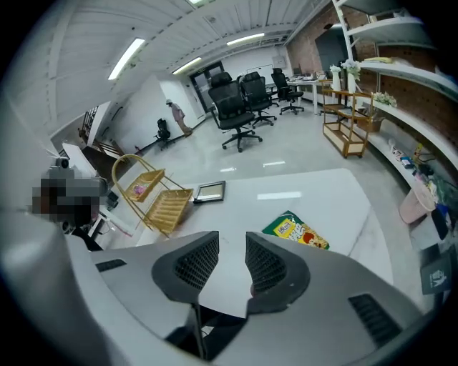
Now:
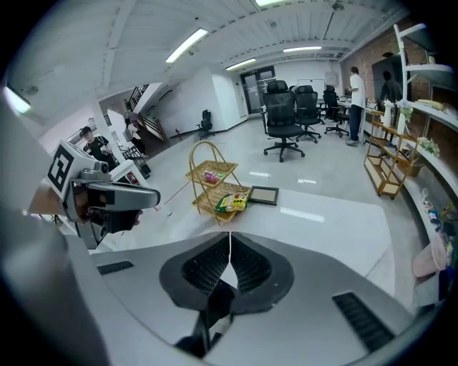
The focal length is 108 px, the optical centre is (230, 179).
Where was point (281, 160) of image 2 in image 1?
[240, 150]
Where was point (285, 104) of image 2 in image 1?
[234, 95]
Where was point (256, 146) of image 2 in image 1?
[215, 143]
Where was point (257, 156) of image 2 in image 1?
[218, 153]
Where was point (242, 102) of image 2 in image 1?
[196, 103]
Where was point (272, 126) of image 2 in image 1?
[224, 119]
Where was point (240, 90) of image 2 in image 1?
[192, 91]
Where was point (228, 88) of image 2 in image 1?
[179, 92]
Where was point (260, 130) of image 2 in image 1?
[215, 126]
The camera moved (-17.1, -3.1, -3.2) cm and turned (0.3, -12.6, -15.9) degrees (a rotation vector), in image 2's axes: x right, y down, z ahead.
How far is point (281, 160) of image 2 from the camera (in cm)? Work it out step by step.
Match in image 1: (240, 150)
Lens distortion: small
With the camera's turn undone = (240, 150) rotated by (-0.3, 12.6, 15.9) degrees = (273, 156)
Disparity in x = 273 - 281 = -8 px, too small to triangulate
Estimated depth ~ 151.4 cm
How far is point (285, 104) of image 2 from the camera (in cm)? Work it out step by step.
Match in image 1: (234, 95)
Lens distortion: too large to triangulate
Estimated depth ~ 142.9 cm
